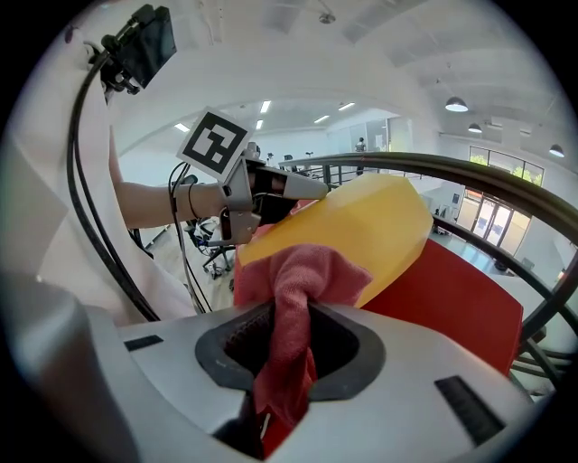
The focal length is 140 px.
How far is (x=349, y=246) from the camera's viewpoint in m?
0.126

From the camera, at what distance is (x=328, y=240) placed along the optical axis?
0.135 m

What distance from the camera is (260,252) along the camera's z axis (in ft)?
0.485

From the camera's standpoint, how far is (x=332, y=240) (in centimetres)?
13.5

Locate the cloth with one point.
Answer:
(308, 271)

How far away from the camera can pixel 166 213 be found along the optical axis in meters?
0.168

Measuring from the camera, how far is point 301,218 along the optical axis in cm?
17.8

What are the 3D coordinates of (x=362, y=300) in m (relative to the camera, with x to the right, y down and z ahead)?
(0.055, 0.053, 0.093)

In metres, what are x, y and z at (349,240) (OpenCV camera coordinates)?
(0.058, 0.008, 0.130)

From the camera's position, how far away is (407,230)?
12.6 centimetres

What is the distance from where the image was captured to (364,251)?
0.387 ft
